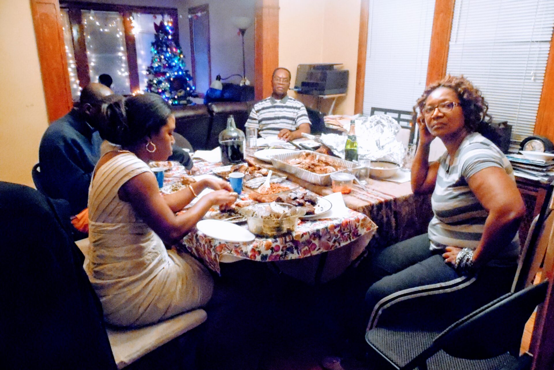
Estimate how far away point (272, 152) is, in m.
2.19
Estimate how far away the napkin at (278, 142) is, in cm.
260.9
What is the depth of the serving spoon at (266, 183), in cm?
169.2
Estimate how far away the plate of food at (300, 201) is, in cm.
145.5
